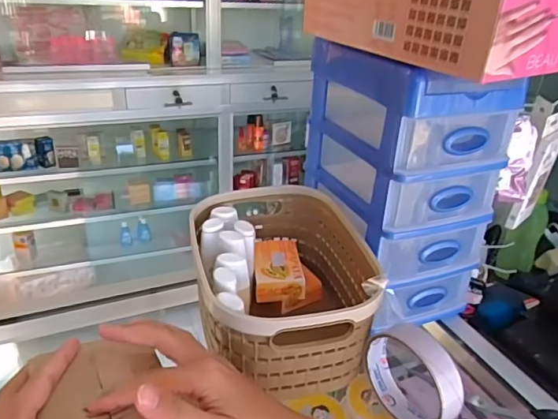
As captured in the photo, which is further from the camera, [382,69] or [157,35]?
[157,35]

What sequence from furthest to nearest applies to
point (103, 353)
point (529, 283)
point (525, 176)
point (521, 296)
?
point (529, 283), point (521, 296), point (525, 176), point (103, 353)

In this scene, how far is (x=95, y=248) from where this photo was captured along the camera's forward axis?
1817 mm

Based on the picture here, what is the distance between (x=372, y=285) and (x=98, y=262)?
5.375 ft

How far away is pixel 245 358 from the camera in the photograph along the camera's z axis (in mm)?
387

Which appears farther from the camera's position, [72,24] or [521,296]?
[72,24]

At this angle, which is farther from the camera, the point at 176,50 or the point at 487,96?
the point at 176,50

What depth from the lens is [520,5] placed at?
0.316 m

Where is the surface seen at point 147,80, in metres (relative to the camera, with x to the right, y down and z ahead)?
(-0.455, -0.448, 1.660)

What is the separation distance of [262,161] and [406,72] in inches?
61.56

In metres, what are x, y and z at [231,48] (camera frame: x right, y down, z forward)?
(-0.202, -0.681, 2.031)

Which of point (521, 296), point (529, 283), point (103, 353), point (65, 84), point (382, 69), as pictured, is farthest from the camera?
point (65, 84)

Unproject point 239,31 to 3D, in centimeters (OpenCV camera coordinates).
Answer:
(-16.3, -73.1, 196.9)

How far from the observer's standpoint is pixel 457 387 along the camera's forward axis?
367 mm

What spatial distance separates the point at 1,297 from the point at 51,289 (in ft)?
0.581

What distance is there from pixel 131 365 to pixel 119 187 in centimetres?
154.4

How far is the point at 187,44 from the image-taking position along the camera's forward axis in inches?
69.39

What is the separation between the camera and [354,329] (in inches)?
15.39

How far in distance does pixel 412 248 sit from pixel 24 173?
1519 mm

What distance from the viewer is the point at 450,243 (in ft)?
1.580

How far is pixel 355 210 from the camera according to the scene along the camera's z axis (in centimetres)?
49.2

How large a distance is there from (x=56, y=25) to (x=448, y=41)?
1.763m

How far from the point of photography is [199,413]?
0.278 meters
